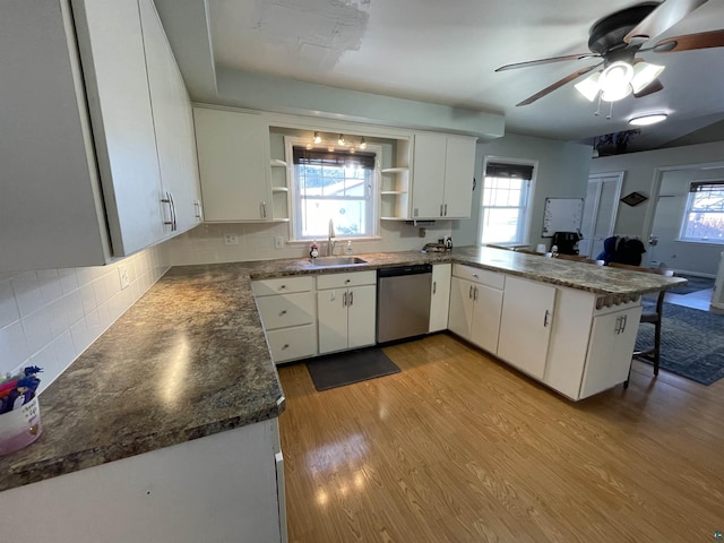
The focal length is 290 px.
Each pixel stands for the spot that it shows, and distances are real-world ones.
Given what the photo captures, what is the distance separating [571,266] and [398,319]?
1.63 metres

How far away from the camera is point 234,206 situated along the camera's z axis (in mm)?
2479

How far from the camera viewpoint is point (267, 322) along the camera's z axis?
2.46 m

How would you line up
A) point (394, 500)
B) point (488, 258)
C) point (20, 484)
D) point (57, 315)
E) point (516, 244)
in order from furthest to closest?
point (516, 244), point (488, 258), point (394, 500), point (57, 315), point (20, 484)

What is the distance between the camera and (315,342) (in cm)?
269

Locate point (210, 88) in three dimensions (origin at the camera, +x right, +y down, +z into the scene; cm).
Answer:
(-107, -129, 204)

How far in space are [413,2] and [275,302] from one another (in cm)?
217

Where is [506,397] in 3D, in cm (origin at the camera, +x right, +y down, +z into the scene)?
(114, 100, 227)

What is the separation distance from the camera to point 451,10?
1.55m

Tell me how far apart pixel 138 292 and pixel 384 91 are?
247 cm

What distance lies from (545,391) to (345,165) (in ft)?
9.19

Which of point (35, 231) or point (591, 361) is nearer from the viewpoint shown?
point (35, 231)

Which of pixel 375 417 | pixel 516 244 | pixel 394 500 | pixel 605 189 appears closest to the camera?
pixel 394 500

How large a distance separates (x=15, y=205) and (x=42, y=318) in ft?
1.58

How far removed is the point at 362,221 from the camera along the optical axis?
3.34 metres

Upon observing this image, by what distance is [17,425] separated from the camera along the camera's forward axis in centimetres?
62

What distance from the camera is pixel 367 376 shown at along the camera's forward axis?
99.6 inches

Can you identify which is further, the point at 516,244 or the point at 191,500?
the point at 516,244

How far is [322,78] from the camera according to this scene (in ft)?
7.69

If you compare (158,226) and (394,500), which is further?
(394,500)

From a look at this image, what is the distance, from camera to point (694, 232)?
603 cm

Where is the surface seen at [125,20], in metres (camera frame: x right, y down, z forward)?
(-0.71, -0.75, 0.86)

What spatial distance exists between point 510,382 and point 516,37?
99.5 inches
